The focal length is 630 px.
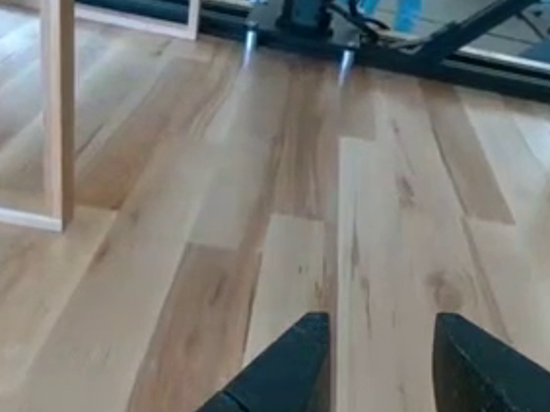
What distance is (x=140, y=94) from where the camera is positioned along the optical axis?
542mm

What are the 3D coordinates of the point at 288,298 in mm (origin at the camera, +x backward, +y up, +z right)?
(-338, -50, 8)

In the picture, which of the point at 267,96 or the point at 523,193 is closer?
the point at 523,193

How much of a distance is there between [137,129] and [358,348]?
10.30 inches

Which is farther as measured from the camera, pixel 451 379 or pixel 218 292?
pixel 218 292

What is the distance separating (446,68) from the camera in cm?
71.2

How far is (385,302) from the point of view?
0.347 metres

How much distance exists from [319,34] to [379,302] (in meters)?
0.441

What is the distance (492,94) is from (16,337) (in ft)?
1.924

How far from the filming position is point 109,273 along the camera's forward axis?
1.099 ft

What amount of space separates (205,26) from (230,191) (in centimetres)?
34.8

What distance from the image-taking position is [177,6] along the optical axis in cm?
71.5

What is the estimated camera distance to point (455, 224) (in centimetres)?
43.4

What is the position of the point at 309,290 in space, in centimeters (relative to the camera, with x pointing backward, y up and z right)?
(-34.5, -4.7, 2.0)

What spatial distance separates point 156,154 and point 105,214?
0.280 ft

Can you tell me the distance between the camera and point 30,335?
0.947ft

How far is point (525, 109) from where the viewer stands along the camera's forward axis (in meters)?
0.680

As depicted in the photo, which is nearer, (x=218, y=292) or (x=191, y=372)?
(x=191, y=372)

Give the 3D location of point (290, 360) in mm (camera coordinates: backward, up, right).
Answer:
(-83, -21, 2)

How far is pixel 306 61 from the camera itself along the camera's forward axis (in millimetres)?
698

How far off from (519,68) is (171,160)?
483mm

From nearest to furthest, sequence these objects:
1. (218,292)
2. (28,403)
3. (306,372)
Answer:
(306,372) → (28,403) → (218,292)

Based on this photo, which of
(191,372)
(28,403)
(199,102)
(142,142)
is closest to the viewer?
(28,403)
